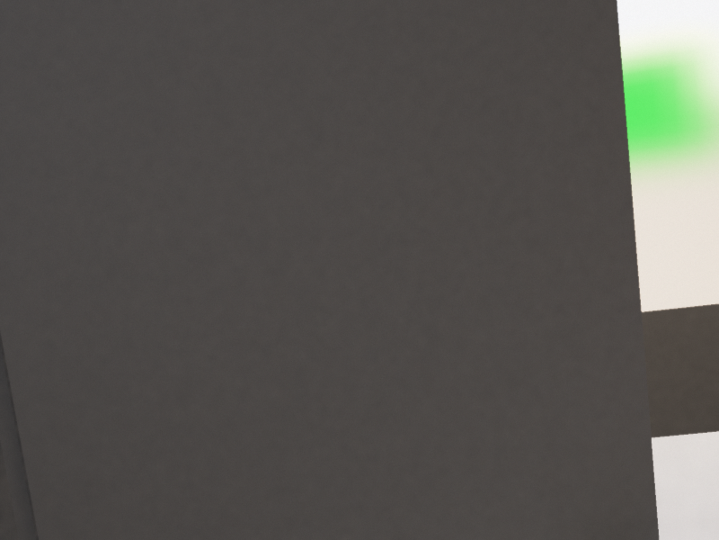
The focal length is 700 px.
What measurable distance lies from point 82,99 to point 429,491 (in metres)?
0.245

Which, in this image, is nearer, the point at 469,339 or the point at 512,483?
the point at 469,339

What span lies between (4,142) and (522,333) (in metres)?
0.286

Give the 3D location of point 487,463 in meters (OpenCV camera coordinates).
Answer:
(0.071, 0.106, 0.388)

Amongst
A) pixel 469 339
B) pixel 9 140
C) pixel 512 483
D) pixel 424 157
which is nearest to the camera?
pixel 9 140

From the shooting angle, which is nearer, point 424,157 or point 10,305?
point 10,305

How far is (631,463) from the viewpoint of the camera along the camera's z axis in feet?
1.596

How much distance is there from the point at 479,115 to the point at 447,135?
0.029 metres

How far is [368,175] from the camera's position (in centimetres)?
33.1

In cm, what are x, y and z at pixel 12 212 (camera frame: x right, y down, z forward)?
(-11.4, -1.9, 23.2)

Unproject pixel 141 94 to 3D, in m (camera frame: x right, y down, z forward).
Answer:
(-0.080, -0.065, 0.260)

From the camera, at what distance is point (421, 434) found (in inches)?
13.96

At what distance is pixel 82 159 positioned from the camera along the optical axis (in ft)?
0.808

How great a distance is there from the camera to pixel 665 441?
0.700 metres

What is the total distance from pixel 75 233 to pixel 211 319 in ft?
0.203

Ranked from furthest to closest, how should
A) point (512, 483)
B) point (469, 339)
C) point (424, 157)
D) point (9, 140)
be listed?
point (512, 483) > point (469, 339) > point (424, 157) > point (9, 140)

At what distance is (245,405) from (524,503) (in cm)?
20.3

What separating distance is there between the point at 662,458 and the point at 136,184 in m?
0.584

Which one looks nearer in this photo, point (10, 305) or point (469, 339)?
point (10, 305)

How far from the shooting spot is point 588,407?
0.452m

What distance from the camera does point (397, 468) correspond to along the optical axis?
1.130ft

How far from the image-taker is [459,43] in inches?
14.59

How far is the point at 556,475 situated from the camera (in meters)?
0.430
